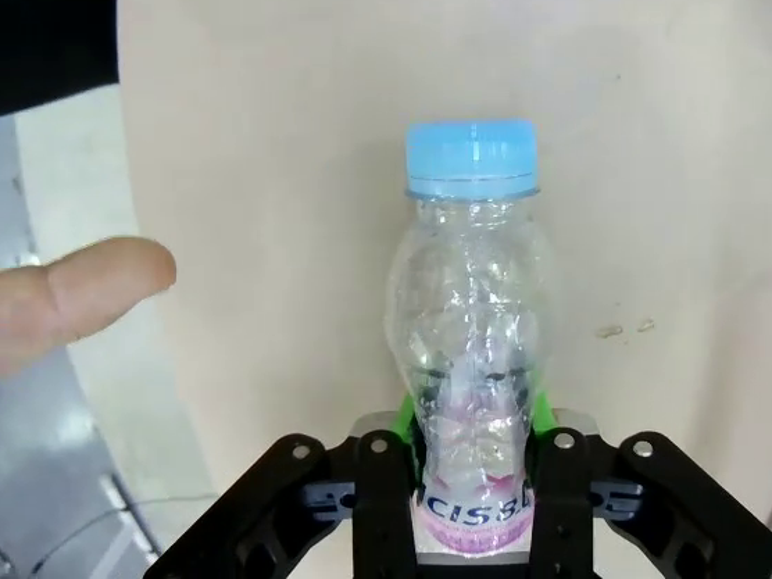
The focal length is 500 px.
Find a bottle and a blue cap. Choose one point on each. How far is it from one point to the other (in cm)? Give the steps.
Bottle: at (465, 318), depth: about 10.7 cm
Blue cap: at (460, 158), depth: about 10.5 cm
Gap across the image: about 3.4 cm
Depth gap = 10.7 - 10.5 = 0.2 cm
Straight-line distance = sqrt(gap across the image^2 + depth gap^2) = sqrt(3.4^2 + 0.2^2) = 3.4 cm
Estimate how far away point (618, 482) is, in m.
0.10
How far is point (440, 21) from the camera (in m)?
0.14
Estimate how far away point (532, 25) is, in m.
0.14
